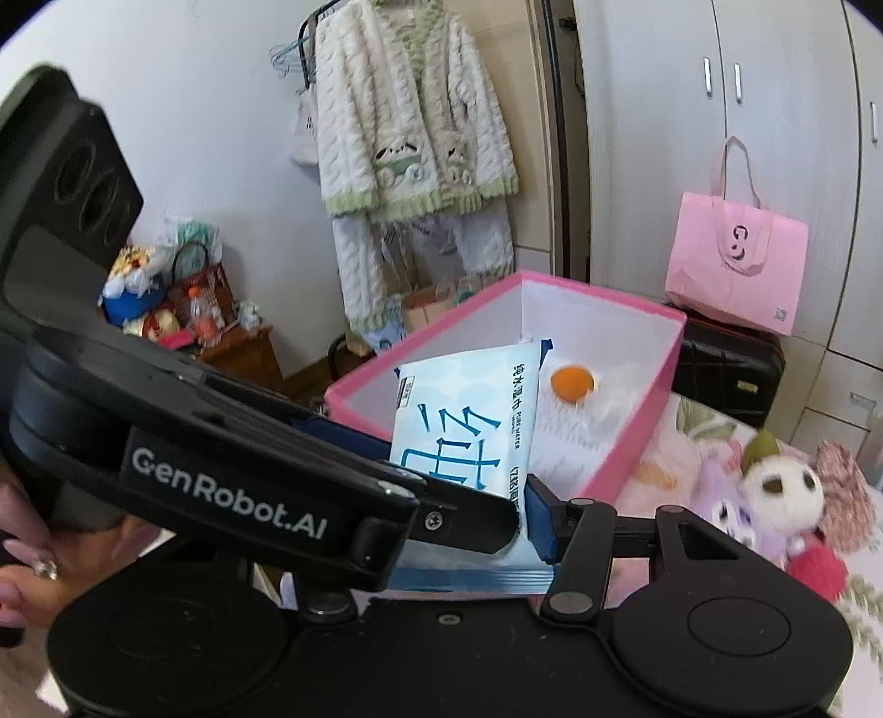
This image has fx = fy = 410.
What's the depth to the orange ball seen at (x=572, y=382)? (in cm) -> 42.0
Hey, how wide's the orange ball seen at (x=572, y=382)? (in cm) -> 4.3
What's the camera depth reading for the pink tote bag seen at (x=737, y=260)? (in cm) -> 68.9
